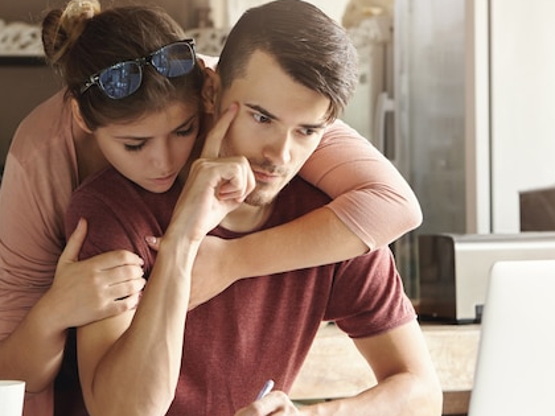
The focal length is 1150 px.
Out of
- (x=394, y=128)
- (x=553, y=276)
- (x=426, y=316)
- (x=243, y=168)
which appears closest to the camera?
(x=553, y=276)

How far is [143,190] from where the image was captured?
5.79ft

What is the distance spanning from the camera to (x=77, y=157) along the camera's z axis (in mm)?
1856

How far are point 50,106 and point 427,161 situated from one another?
1.86 m

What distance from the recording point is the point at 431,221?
3.55 m

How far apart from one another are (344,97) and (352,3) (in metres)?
2.73

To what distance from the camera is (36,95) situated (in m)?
4.31

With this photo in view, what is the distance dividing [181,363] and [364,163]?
419 millimetres

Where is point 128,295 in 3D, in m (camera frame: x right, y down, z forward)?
(-0.21, 0.12, 1.61)

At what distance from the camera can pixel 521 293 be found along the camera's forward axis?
115 centimetres

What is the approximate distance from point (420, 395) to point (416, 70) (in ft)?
6.91

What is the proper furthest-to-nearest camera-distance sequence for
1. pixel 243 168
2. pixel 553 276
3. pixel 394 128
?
pixel 394 128, pixel 243 168, pixel 553 276

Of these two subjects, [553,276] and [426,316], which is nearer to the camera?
[553,276]

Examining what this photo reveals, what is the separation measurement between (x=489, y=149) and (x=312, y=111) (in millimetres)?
1728

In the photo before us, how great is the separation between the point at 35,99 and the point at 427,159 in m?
1.59

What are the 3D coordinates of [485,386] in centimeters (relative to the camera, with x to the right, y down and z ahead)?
(21, 18, 114)

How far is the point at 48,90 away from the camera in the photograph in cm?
433

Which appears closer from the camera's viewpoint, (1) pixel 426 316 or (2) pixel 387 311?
(2) pixel 387 311

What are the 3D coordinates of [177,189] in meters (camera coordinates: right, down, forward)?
(-0.15, -0.03, 1.78)

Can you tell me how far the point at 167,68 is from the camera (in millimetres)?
1615

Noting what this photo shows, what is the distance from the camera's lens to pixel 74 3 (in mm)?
1734

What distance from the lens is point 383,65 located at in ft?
12.8

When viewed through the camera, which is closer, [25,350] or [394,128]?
[25,350]
